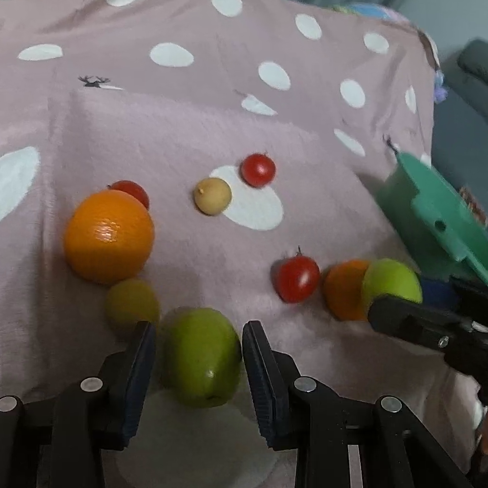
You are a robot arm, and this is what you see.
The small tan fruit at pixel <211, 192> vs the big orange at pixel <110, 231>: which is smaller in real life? the small tan fruit
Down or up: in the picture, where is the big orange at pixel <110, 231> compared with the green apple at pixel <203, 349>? up
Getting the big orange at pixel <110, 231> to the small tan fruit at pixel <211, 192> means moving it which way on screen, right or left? right
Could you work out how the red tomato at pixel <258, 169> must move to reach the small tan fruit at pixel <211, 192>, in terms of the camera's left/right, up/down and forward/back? left 4.2cm, down 3.0cm, back 4.1cm
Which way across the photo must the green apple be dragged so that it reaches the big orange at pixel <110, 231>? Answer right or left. left
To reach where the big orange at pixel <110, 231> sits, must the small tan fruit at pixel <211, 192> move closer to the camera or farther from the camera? closer
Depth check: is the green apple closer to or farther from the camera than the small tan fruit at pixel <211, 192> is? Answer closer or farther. closer
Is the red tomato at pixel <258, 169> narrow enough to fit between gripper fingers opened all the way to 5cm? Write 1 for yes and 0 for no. 1
